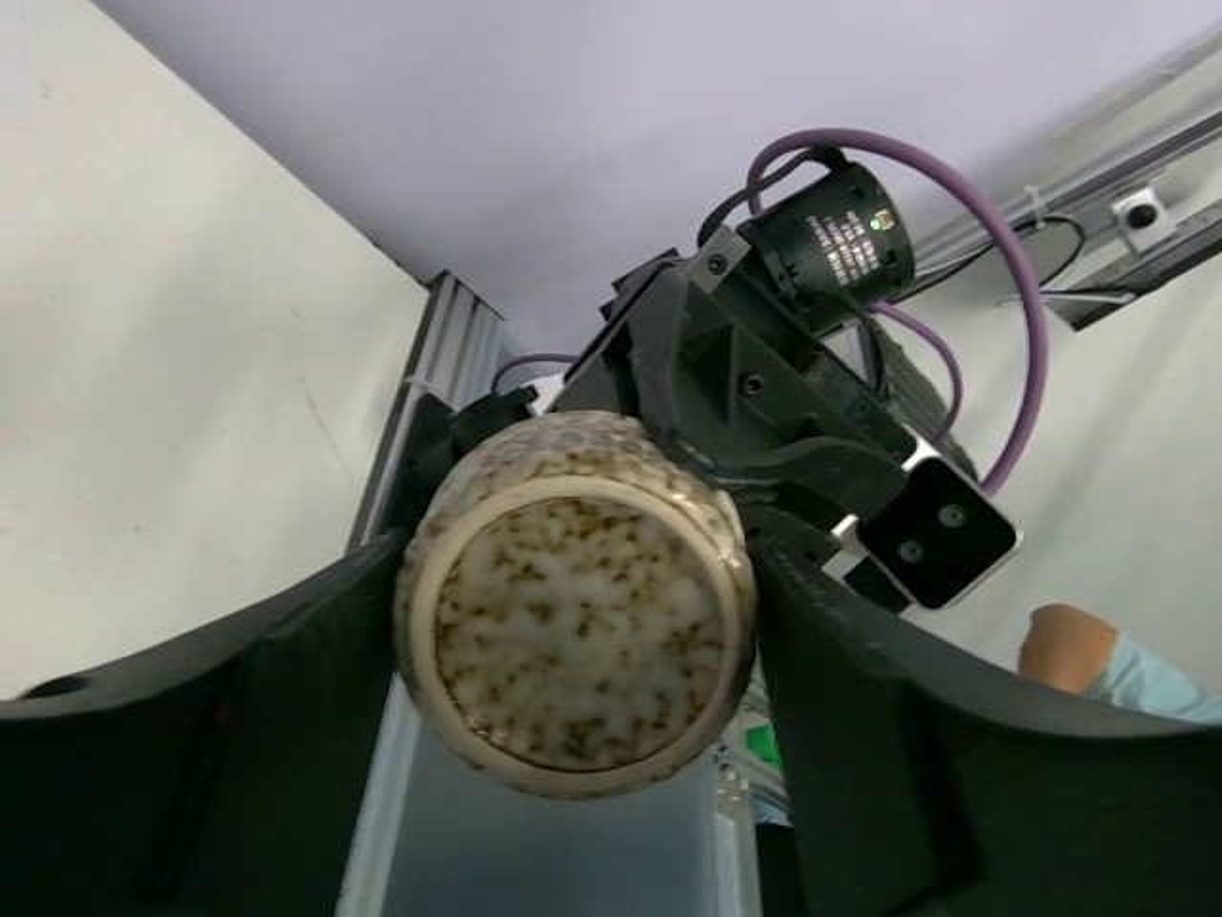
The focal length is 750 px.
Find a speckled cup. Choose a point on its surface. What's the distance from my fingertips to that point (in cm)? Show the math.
Where the fingertips would meet: at (578, 552), depth ≈ 14.9 cm
Speckled cup: at (583, 619), depth ≈ 13.0 cm
Forward = object depth - fingertip depth = 13.0 - 14.9 = -1.9 cm
Right of the fingertips ≈ 0.2 cm
Down from the fingertips ≈ 0.9 cm
Straight-line distance = √(forward² + right² + down²) = √((-1.9)² + 0.2² + 0.9²) = 2.1 cm
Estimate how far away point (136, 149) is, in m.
0.58
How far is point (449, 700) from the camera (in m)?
0.13
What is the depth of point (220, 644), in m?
0.09
